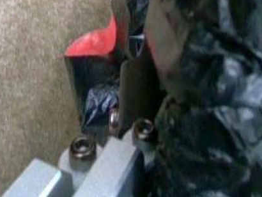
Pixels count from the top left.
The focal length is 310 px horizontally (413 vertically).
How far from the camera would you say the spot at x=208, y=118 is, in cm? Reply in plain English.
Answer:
In this image, the depth of the spot at x=208, y=118 is roughly 6.7 centimeters.
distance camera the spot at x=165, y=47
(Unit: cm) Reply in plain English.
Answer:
The spot at x=165, y=47 appears at a camera distance of 7.5 centimeters.
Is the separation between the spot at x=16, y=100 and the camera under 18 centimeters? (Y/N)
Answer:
N.
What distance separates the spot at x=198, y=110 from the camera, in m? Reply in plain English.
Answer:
Measured from the camera, the spot at x=198, y=110 is 0.068 meters away.
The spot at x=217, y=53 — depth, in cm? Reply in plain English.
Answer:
In this image, the depth of the spot at x=217, y=53 is roughly 6.3 centimeters.
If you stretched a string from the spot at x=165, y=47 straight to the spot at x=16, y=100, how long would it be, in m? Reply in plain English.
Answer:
The spot at x=165, y=47 and the spot at x=16, y=100 sit about 0.219 meters from each other.
